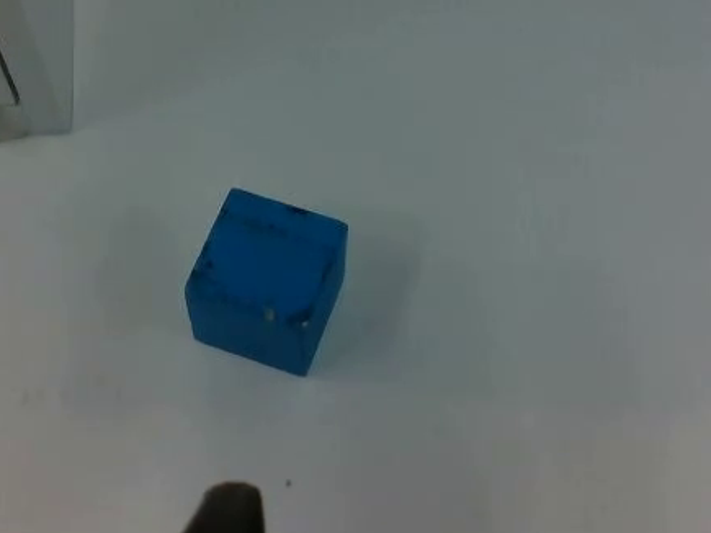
**Question:** What's the camera depth reading for the block seen at (x=267, y=282)? [cm]
**Answer:** About 37 cm.

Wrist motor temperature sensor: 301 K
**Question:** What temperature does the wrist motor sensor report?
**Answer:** The wrist motor sensor reports a temperature of 301 K.

**Question:** How much distance separates the camera from the surface at (x=412, y=174)? [cm]
**Answer:** About 46 cm.

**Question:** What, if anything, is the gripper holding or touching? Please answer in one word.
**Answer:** Nothing

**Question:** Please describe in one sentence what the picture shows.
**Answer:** A blue block with dark, worn marks rests on a plain pale surface, with a dark object partly visible at the bottom edge and a pale object in the upper left corner.

